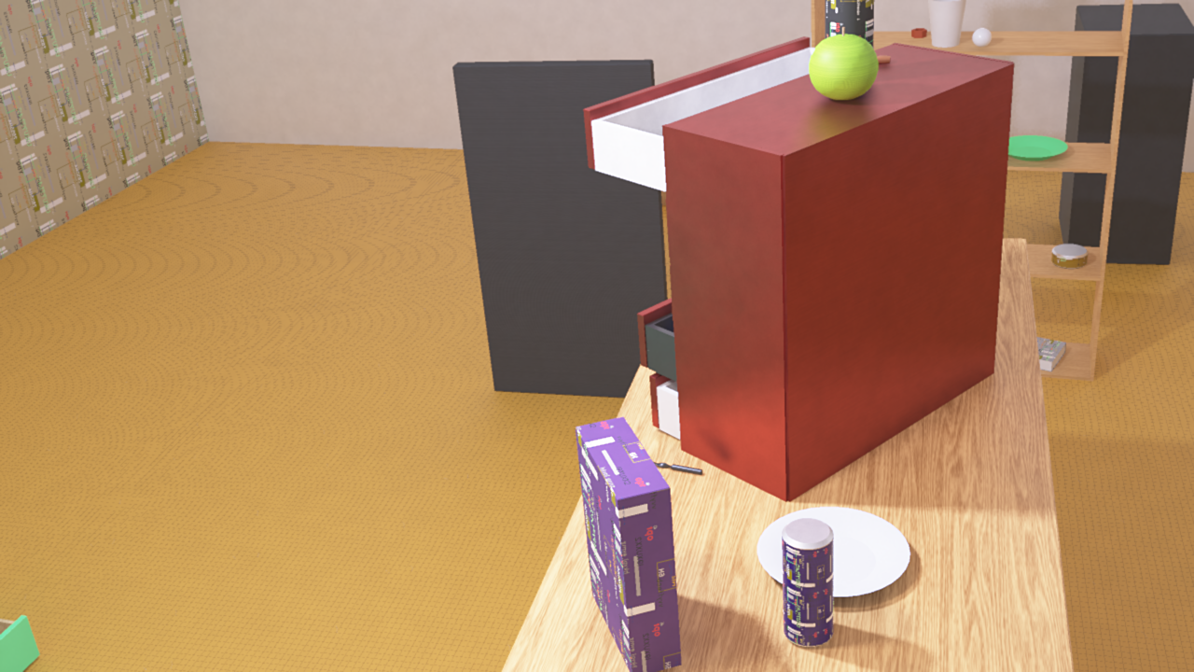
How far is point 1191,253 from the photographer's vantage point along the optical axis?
3915 mm

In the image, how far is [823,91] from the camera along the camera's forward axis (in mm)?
1567

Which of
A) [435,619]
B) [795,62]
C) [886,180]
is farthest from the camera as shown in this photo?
[435,619]

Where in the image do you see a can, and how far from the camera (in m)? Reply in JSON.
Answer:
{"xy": [808, 581], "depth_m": 1.333}

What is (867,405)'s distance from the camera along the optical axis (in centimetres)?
167.1

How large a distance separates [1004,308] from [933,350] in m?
0.371

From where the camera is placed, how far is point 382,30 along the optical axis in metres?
5.250

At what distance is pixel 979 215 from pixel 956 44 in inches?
58.72

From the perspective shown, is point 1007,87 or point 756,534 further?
point 1007,87

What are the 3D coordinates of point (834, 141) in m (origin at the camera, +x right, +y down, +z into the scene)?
(0.268, -0.220, 1.468)

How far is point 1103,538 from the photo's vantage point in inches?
106.41

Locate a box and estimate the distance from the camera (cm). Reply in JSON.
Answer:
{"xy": [630, 544], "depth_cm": 128.2}

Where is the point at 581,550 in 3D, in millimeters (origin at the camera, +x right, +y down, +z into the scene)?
(-19, 258, 1563)

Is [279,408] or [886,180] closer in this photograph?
[886,180]

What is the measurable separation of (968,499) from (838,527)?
17.6 cm

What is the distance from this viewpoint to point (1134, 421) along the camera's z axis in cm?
309.7

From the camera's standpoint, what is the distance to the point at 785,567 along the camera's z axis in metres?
1.344

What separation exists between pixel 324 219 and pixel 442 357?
1.304 metres

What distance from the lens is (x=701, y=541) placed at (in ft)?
5.116
